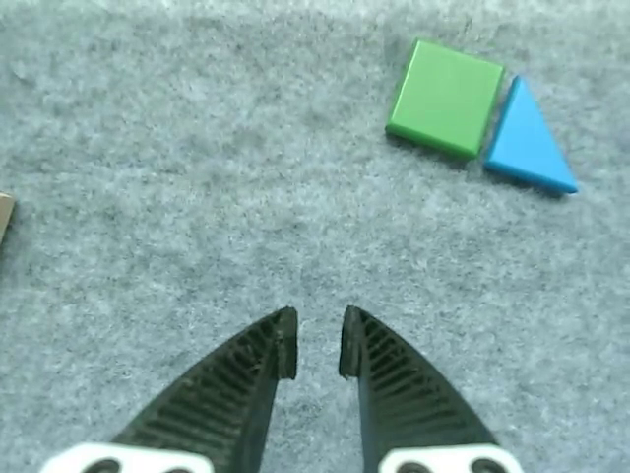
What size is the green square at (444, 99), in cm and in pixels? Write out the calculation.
Real size ≈ 3.6 cm
Edges: (430, 145), (460, 53)
Apparent size = √((460 - 430)² + (145 - 53)²) = 97 px
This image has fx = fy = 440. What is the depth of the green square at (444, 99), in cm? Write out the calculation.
Depth = focal length × real size / apparent size = 440 × 3.6 / 97 = 16.3 cm
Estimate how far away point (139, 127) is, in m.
0.174
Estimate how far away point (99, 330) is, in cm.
16.9
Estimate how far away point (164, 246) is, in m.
0.171
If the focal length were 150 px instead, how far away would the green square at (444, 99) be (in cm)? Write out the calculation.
Depth = focal length × real size / apparent size = 150 × 3.6 / 97 = 5.6 cm
